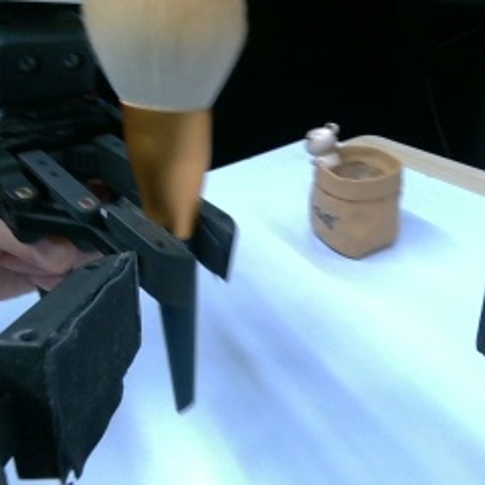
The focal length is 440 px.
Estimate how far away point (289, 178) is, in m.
0.537
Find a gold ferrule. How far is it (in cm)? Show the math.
Pixel: (166, 136)
Endpoints: (134, 171), (205, 171)
Size in the image = 205 - 134 = 71 px
Physical size ≈ 2.5 cm
Distance = focal length · physical size / size in the image = 440 · 2.5 / 71 = 15.5 cm
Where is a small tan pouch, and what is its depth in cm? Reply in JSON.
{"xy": [354, 217], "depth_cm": 36.6}
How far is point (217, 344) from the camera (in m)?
0.320
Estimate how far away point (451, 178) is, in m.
0.546
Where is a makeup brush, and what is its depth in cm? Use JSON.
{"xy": [166, 43], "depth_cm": 11.0}
